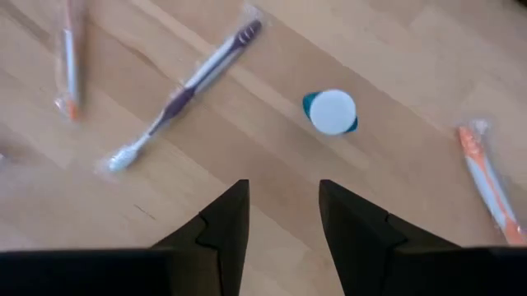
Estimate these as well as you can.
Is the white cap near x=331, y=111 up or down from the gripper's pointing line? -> up
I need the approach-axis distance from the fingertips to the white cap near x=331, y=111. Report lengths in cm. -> 3.5 centimeters
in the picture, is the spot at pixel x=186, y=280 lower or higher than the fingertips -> lower
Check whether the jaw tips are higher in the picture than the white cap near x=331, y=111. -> no
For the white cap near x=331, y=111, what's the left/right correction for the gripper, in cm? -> right: 2.4 centimeters
